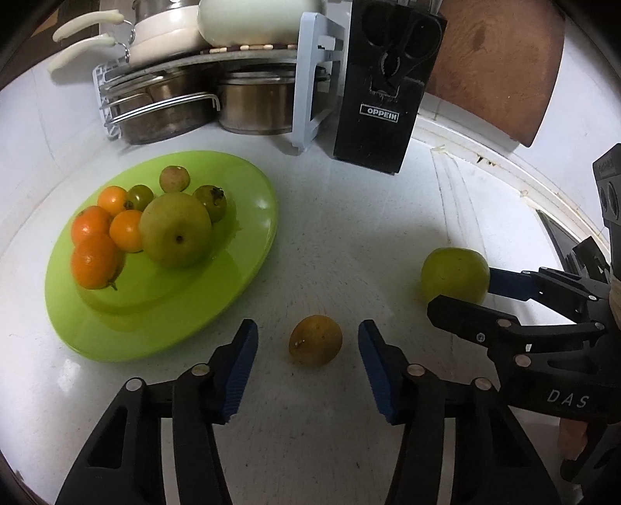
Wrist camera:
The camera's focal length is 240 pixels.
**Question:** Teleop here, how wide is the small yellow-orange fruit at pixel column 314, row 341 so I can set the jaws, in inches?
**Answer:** 1.0 in

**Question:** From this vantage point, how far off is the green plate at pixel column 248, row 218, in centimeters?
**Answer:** 17.0 cm

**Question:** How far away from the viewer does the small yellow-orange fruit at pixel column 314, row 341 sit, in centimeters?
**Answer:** 11.1 cm

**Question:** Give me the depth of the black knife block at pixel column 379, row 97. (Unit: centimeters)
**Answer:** 19.9 cm

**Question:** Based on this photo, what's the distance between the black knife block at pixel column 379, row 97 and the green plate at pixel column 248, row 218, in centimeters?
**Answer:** 18.6 cm

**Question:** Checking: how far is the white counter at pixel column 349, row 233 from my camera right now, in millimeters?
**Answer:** 190 mm

